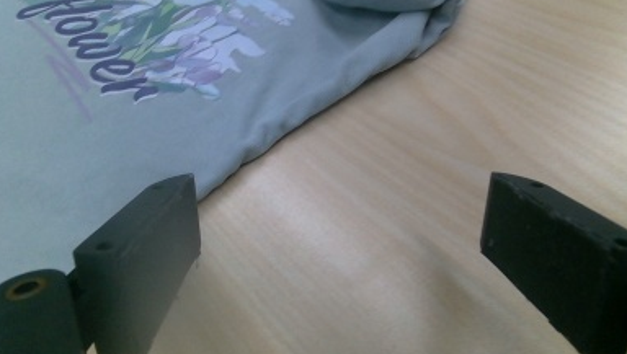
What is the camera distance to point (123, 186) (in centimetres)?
13.3

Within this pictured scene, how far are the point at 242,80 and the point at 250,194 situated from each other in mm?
59

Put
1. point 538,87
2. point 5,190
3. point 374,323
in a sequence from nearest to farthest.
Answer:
point 374,323, point 5,190, point 538,87

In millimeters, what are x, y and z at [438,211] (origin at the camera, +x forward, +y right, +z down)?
(130, 45, 12)

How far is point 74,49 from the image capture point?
172 millimetres

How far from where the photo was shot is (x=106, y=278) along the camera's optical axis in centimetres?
6.1

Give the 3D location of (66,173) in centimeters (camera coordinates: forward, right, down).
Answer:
(13.6, -9.6, -0.1)

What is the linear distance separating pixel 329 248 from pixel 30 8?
0.210 m

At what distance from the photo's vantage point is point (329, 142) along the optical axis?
146 mm

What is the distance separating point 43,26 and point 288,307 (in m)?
0.194

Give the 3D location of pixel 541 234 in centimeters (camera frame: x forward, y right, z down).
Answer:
(7.4, 4.7, 1.2)

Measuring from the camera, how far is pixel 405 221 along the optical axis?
0.128m

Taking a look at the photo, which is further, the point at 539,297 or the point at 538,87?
the point at 538,87

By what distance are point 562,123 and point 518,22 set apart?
69 mm

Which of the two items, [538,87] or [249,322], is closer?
[249,322]

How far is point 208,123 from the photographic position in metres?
0.148

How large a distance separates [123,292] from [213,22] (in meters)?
0.159

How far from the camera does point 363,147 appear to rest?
14.4 centimetres

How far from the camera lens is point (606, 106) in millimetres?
156

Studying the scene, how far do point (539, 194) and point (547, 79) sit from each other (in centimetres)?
11.5

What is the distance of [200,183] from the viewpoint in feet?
0.433

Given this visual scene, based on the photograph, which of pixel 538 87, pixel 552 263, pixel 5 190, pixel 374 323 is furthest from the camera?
pixel 538 87

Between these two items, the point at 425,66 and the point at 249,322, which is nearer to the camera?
the point at 249,322
